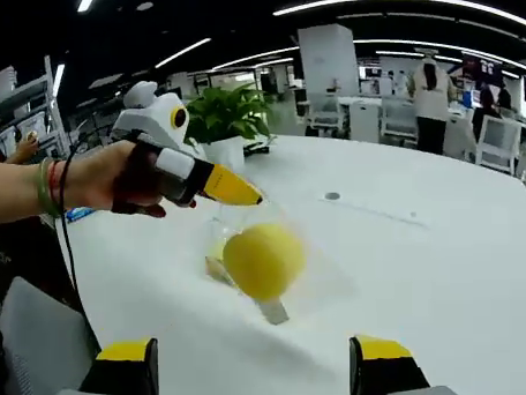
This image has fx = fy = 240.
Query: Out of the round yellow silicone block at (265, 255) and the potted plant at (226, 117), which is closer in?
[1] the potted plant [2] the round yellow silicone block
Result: [2] the round yellow silicone block
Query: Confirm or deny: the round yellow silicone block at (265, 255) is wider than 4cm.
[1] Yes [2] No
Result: [1] Yes
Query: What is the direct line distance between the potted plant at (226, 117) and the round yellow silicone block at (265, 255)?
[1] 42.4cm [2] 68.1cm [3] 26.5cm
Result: [2] 68.1cm
